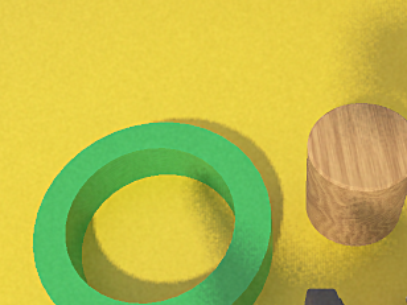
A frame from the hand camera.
How much distance lies between point [146, 41] and point [370, 204], point to point? In cm, please.
=> ~17.7 cm
What's the range from the camera to the cylinder located at [358, 172]? In cm, please.
=> ~22.2 cm
Does the camera see point [118, 257] from a shorter distance than point [367, 65]?
=> yes
